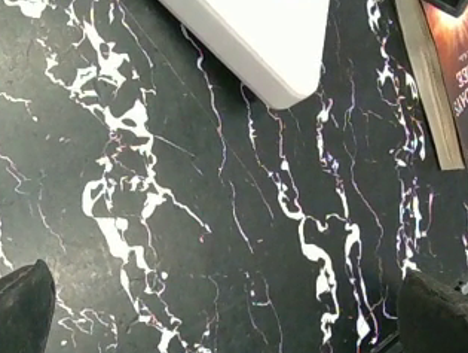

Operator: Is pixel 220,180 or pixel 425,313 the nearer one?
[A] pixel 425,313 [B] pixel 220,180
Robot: [A]
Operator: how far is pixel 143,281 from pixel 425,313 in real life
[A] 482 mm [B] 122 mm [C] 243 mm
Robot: [C]
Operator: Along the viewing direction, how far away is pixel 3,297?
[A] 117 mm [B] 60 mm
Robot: [A]
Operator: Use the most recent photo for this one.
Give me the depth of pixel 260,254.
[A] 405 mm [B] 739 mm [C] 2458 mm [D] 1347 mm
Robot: [A]
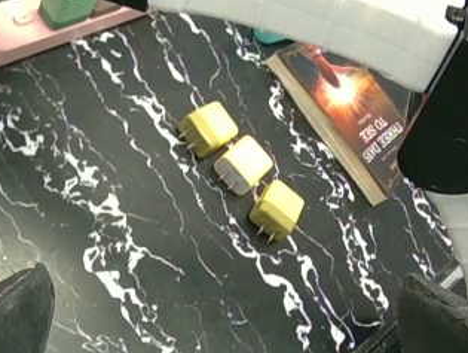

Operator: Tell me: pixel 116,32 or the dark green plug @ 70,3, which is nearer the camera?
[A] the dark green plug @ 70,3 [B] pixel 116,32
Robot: [A]
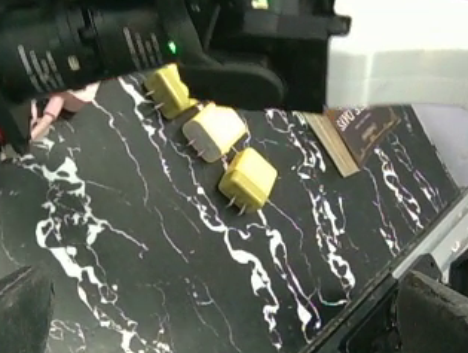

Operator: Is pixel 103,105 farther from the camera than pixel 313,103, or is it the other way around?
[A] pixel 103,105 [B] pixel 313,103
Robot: [A]
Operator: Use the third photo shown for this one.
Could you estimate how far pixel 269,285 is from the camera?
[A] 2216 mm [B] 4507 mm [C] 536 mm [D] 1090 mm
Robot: [C]
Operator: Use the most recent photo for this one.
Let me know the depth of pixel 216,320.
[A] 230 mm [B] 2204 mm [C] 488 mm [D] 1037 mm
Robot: [C]
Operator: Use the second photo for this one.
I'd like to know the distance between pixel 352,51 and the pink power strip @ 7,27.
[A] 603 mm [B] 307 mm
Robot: [B]
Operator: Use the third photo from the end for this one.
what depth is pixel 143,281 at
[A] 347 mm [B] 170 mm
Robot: [A]
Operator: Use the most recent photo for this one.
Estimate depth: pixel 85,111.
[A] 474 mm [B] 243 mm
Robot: [A]
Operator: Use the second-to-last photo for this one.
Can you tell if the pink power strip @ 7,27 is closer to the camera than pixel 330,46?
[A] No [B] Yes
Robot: [A]
